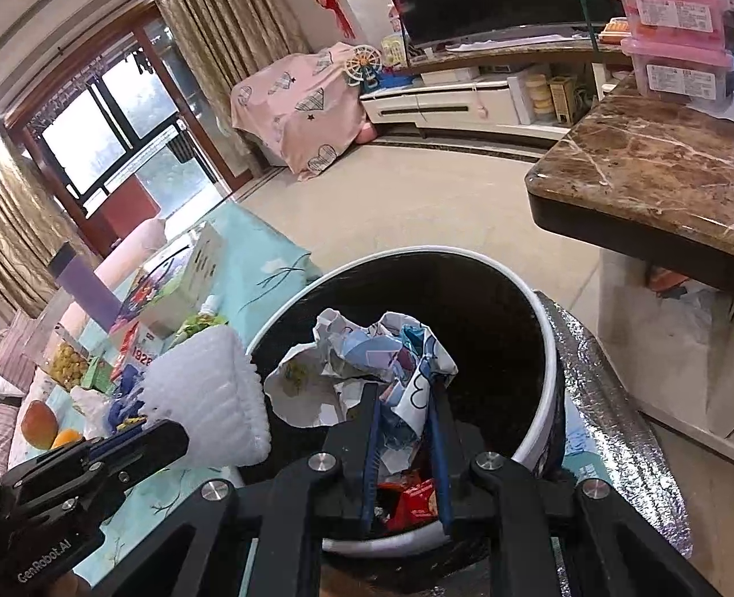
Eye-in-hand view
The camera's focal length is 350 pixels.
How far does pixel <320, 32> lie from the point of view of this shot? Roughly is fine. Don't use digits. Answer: two hundred thirty-five centimetres
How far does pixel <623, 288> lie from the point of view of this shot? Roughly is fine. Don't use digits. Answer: fifty-three centimetres
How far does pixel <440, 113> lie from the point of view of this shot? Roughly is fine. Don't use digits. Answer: one hundred sixty-one centimetres
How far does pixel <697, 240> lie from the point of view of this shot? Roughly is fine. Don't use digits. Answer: twenty centimetres
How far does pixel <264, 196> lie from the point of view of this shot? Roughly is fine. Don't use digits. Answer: two hundred forty-three centimetres
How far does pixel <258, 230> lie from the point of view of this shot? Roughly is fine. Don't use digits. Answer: fifty centimetres
